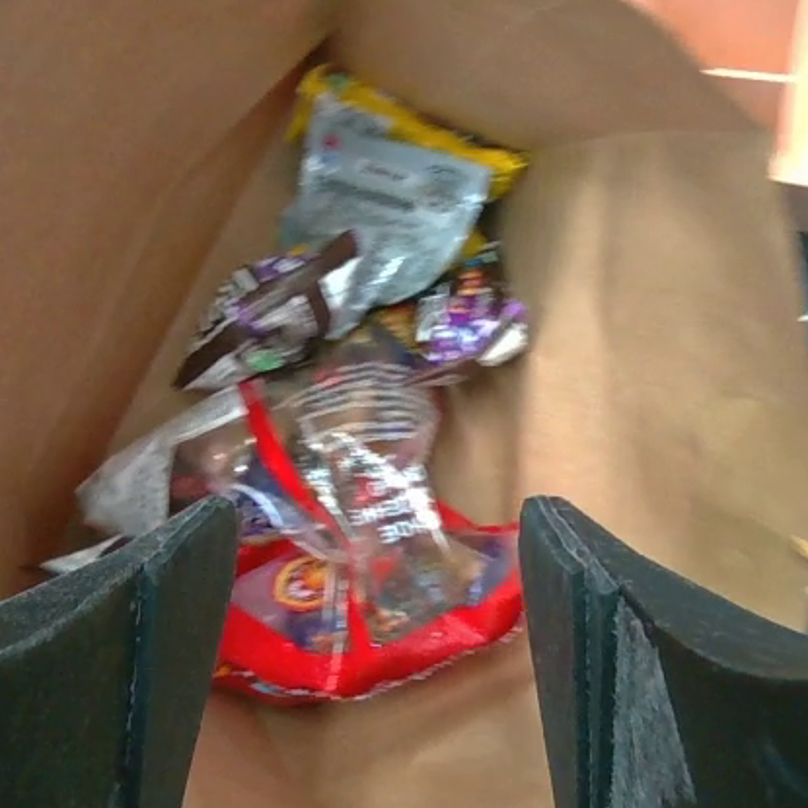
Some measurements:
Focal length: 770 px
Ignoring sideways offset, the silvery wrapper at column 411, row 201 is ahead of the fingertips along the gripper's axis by 23.8 cm.
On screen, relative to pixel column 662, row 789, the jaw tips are higher.
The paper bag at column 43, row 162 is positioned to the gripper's left.
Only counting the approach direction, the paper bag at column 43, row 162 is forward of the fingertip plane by 15.8 cm.
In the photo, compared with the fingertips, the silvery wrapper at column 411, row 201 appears higher.
